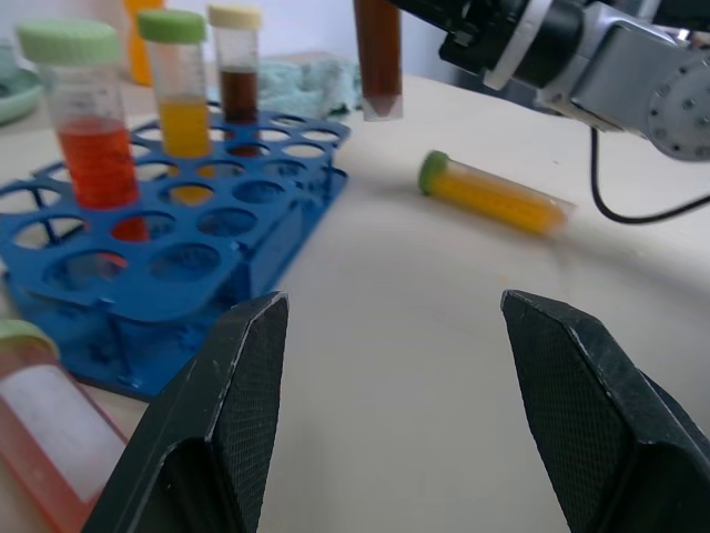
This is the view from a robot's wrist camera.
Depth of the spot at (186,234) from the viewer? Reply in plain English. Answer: The spot at (186,234) is at a depth of 19.0 cm.
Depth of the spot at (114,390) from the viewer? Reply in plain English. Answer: The spot at (114,390) is at a depth of 17.2 cm.
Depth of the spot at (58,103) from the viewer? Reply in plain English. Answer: The spot at (58,103) is at a depth of 17.5 cm.
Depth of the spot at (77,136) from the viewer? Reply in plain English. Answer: The spot at (77,136) is at a depth of 18.3 cm.
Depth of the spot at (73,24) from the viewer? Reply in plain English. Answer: The spot at (73,24) is at a depth of 16.7 cm.
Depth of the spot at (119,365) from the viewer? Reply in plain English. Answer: The spot at (119,365) is at a depth of 17.7 cm.
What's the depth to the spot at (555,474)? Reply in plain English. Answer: The distance between the camera and the spot at (555,474) comes out to 7.7 cm.
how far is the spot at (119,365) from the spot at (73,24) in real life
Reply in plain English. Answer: Between the spot at (73,24) and the spot at (119,365), the distance is 13.6 cm.
